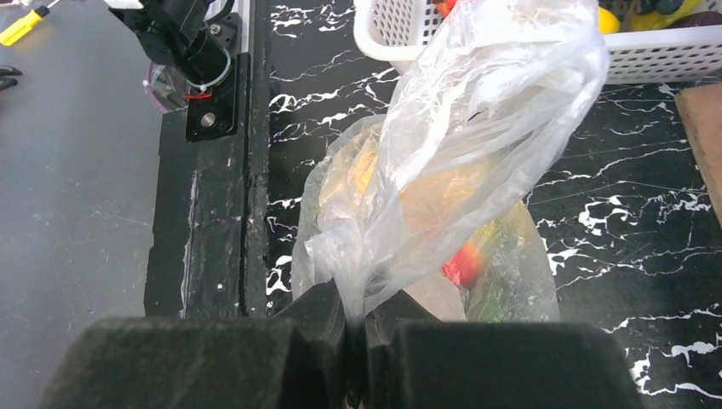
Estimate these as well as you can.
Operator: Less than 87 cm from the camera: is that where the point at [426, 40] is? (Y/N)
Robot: Y.
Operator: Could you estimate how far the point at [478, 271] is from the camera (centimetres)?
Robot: I'd estimate 27.9 cm.
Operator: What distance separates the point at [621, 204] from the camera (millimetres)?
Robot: 326 mm from the camera.
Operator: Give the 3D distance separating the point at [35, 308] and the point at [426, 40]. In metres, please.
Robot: I'd say 0.576 m.
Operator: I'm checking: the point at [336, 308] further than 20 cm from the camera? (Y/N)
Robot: N.
